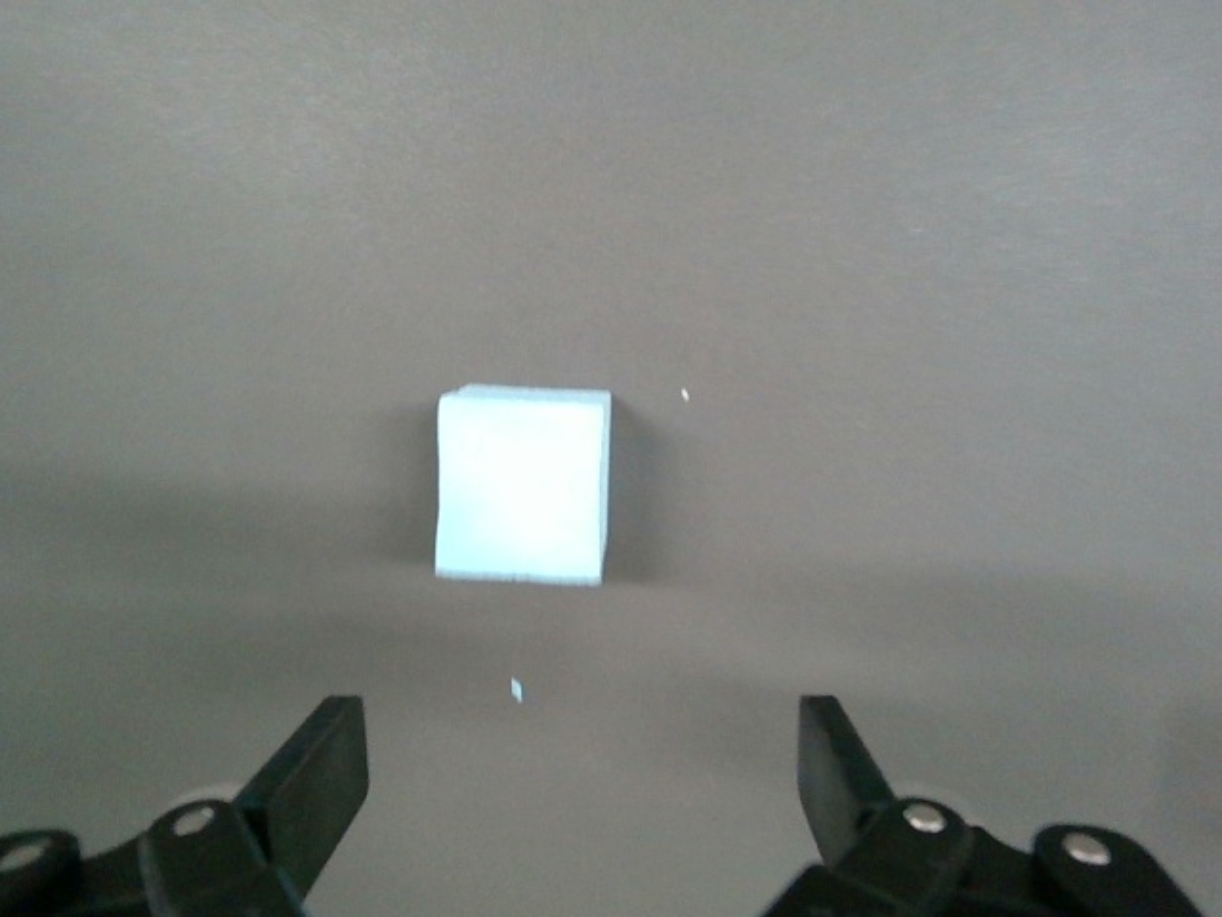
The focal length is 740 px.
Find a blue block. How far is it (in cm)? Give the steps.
Pixel: (524, 453)
Edge pixels: (439, 481), (605, 487)
Size in the image = √((605 - 439)² + (487 - 481)²) = 166 px
Physical size ≈ 5.8 cm
Depth = focal length · physical size / size in the image = 740 · 5.8 / 166 = 25.9 cm
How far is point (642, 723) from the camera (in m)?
0.33
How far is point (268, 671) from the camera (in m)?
0.33
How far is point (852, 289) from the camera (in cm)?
30.0
